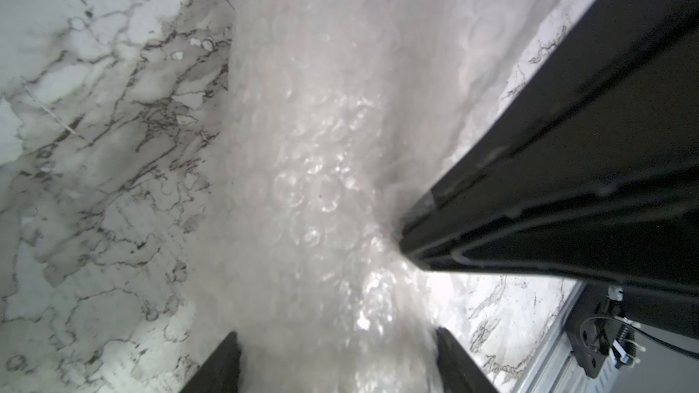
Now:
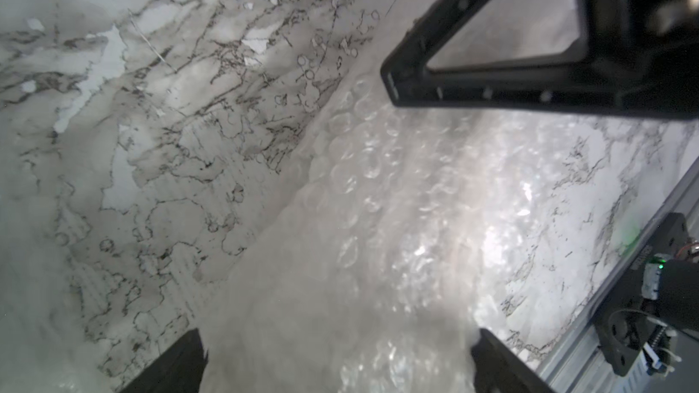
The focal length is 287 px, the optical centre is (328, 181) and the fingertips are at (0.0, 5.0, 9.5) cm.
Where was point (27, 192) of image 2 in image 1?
out of view
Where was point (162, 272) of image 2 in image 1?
[92, 379]
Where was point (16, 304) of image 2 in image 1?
out of view
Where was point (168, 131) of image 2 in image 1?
[87, 214]
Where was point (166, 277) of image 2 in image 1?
[98, 383]
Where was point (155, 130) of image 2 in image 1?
[69, 216]
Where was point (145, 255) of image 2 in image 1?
[68, 364]
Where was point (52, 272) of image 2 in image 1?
out of view
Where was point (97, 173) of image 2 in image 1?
out of view
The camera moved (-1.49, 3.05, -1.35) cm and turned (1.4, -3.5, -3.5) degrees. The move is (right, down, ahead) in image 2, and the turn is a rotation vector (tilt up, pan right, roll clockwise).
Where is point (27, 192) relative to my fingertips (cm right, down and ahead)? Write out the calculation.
Match in image 1: out of view, so can't triangulate
Depth ≈ 11.0 cm
Right of the camera = (x − centre x) × depth / focal length = (27 − 328) × 11.0 / 287 = -11.5 cm
Down from the camera = (y − centre y) × depth / focal length = (192 − 181) × 11.0 / 287 = 0.4 cm
From the fingertips = (right, down, depth) − fingertips = (-11.5, 0.4, 11.0) − (0.0, 5.0, 9.5) = (-11.5, -4.6, 1.5) cm
Would the fingertips close on that exact spot? no
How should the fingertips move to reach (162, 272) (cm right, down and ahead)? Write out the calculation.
Match in image 1: (92, 379)
Lens distortion: small
Without the rotation = (92, 379) rotated by (-1.4, 3.5, 3.5) degrees = (105, 366)
Parallax in y = 366 − 272 = 94 px
Pixels from centre = 366 − 181 = 185 px
Depth = (focal length × move down − pixels from centre × move ahead) / parallax = (287 × 3.05 − 185 × (-1.35)) / 94 = (875.35 − (-249.75)) / 94 = 1125.1 / 94 = 12.0 cm
Right of the camera ≈ -7.0 cm
Down from the camera ≈ 3.6 cm
From the fingertips = (right, down, depth) − fingertips = (-7.0, 3.6, 12.0) − (0.0, 5.0, 9.5) = (-7.0, -1.4, 2.5) cm
Would the fingertips close on that exact spot? no
